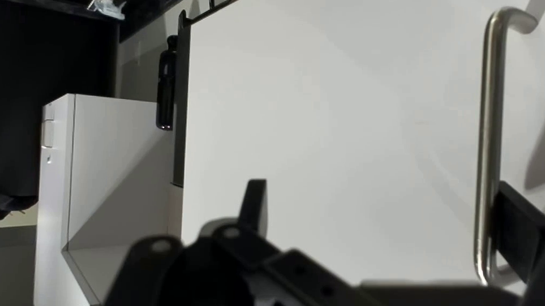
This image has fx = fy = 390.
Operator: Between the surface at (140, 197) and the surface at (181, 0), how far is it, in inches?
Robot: ~27.5in
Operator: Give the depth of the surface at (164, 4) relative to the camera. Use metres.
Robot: ~1.522m
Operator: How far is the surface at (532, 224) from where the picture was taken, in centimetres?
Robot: ~12.1cm
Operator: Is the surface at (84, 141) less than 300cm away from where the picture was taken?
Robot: yes
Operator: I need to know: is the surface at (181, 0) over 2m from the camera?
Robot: no
